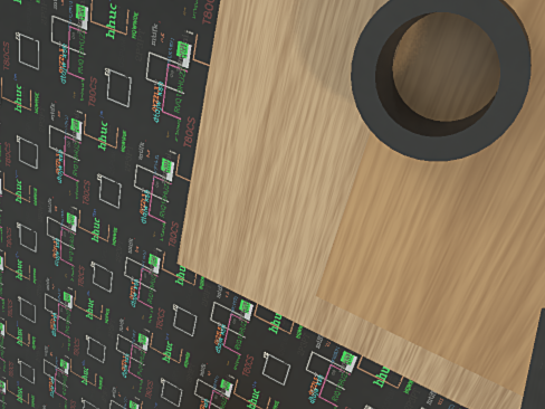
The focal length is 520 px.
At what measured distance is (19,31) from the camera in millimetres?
1598

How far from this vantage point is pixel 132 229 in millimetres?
1685

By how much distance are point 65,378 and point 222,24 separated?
6.845ft

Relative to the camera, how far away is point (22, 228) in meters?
1.927

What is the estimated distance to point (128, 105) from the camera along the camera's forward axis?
4.966ft

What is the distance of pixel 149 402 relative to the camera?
196.7 cm

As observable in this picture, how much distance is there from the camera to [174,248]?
163.3 cm

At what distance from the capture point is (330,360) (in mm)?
1519

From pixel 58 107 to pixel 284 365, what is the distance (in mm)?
1063

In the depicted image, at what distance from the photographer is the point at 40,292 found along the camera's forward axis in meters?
2.017

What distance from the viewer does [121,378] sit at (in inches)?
78.28

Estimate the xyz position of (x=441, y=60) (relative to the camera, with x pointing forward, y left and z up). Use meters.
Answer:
(0.353, -0.118, 0.100)

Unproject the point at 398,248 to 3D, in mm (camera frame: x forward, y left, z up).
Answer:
(418, -103, -36)

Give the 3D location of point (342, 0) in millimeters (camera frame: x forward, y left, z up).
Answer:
(369, -51, 148)
